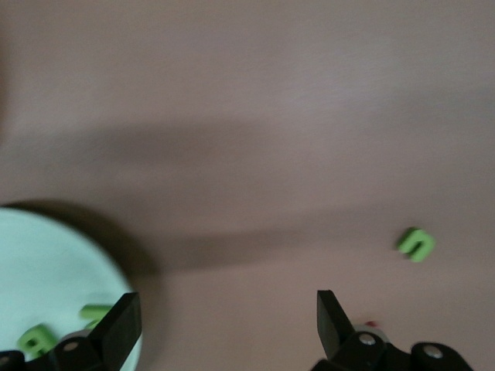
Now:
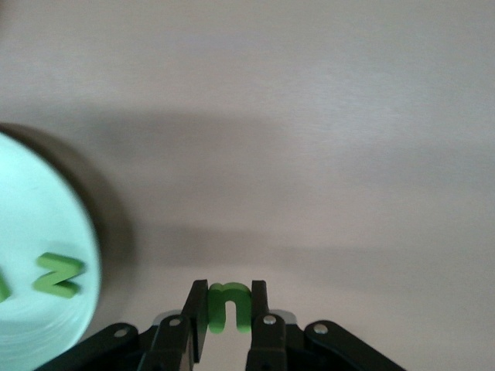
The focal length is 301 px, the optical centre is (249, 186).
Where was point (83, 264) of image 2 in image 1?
hidden
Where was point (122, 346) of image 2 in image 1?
on the gripper
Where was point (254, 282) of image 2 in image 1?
on the gripper
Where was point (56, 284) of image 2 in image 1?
hidden
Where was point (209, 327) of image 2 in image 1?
on the gripper
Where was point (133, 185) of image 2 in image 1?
[153, 229]
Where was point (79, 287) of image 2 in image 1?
hidden
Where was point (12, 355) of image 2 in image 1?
out of view
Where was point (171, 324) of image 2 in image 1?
on the gripper
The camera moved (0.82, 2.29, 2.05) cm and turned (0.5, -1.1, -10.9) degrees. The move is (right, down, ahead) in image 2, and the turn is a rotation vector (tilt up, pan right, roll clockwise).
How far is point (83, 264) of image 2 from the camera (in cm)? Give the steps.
Match in image 1: hidden, so can't triangulate
Estimated depth ≈ 22.8 cm
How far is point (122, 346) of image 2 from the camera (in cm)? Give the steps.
Match in image 1: it moves with the camera, so can't triangulate
Estimated depth ≈ 10.3 cm
